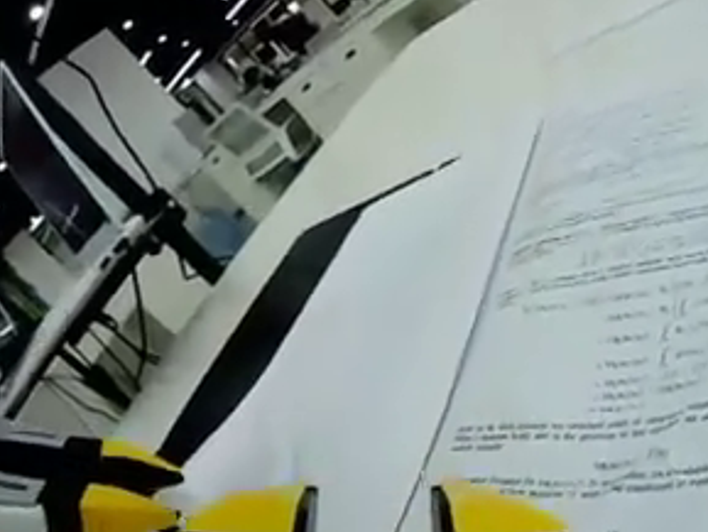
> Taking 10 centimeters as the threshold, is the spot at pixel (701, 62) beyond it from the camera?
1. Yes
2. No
1
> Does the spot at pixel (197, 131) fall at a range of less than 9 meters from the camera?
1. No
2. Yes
2
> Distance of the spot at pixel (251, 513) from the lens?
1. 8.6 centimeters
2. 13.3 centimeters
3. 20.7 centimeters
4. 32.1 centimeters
1
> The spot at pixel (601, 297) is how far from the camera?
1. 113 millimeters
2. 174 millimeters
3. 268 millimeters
2
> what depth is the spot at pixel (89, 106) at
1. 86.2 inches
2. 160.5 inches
2
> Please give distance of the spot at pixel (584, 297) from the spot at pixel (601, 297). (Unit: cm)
0.8 centimeters.
